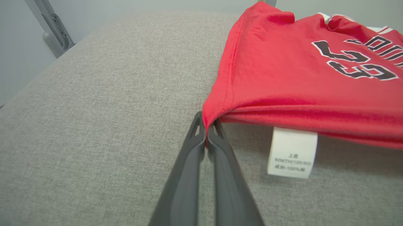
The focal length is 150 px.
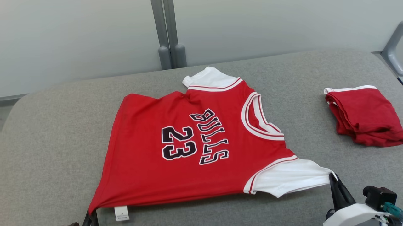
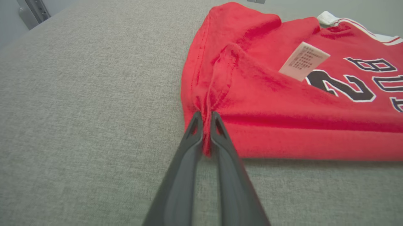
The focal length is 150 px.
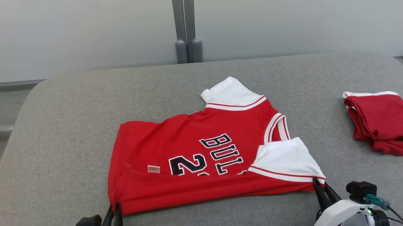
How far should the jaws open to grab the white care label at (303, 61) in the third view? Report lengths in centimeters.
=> 3.3 cm.
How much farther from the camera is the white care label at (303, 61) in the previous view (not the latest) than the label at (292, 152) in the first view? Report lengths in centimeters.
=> 3.4 cm.
